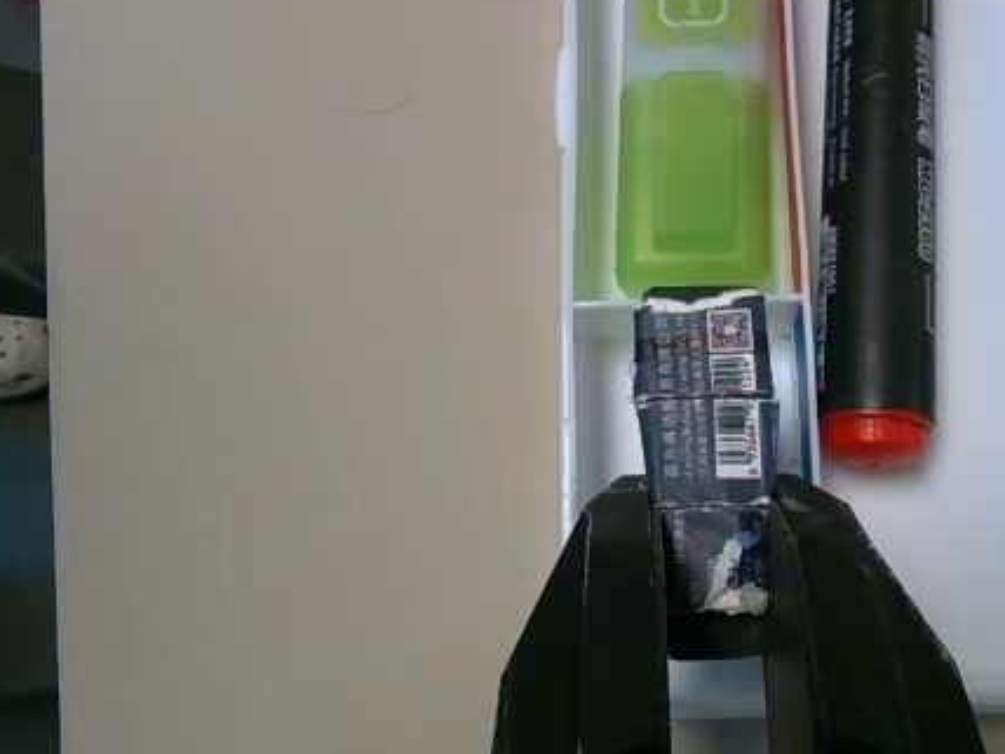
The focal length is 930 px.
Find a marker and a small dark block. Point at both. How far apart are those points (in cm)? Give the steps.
Marker: at (881, 174), depth ~ 14.6 cm
Small dark block: at (707, 395), depth ~ 11.2 cm
Difference in the image plane ~ 4.8 cm
Depth difference = 14.6 - 11.2 = 3.4 cm
Distance = sqrt(difference in the image plane**2 + depth difference**2) = sqrt(4.8**2 + 3.4**2) = 5.9 cm
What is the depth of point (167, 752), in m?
0.147
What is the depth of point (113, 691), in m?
0.150
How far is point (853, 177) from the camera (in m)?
0.147
